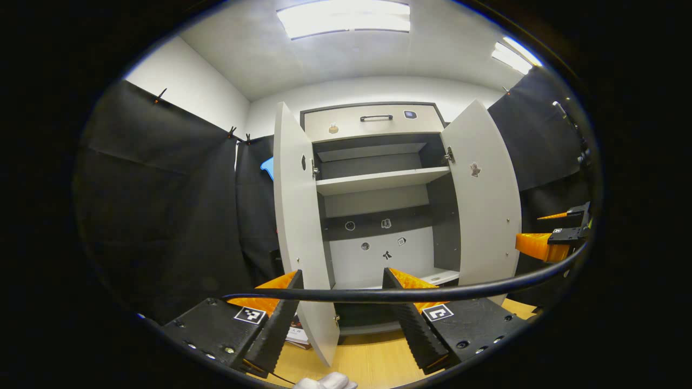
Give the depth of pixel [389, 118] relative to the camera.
51.8cm
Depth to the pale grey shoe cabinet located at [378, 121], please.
51.9cm
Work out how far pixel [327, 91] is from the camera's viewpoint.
154.4cm
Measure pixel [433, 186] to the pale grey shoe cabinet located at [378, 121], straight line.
38.4cm
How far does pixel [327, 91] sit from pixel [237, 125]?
103.4cm
